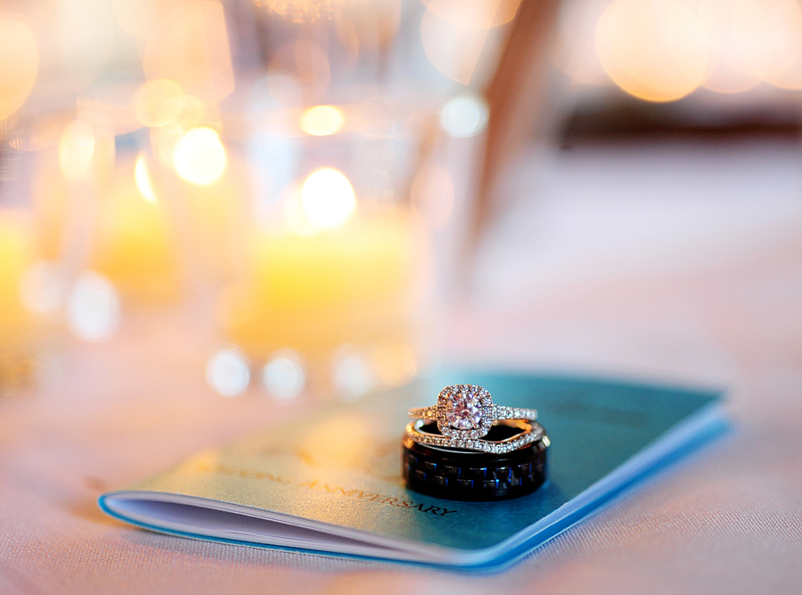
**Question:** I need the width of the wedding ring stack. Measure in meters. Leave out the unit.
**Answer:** 0.022

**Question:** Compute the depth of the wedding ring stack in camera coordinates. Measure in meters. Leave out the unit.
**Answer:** 0.170

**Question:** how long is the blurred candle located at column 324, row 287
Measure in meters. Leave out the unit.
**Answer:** 0.051

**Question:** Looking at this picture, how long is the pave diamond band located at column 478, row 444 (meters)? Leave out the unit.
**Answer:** 0.022

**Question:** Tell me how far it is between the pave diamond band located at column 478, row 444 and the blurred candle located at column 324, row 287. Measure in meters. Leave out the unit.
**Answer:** 0.115

